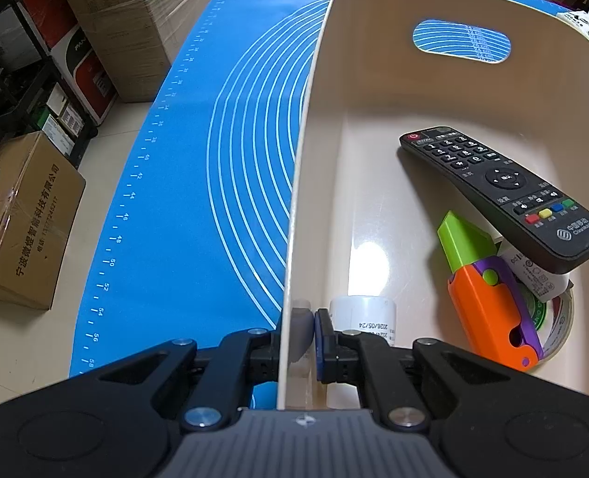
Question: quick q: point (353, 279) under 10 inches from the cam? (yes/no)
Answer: Yes.

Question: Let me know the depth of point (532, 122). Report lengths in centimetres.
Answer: Its depth is about 23.9 centimetres.

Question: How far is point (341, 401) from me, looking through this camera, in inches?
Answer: The camera is 6.8 inches from point (341, 401).

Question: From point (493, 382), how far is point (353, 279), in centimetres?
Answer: They're about 15.4 centimetres apart.

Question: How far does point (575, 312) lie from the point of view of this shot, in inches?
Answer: Close to 7.2 inches.

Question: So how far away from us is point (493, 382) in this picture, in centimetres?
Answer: Maybe 6.5 centimetres.

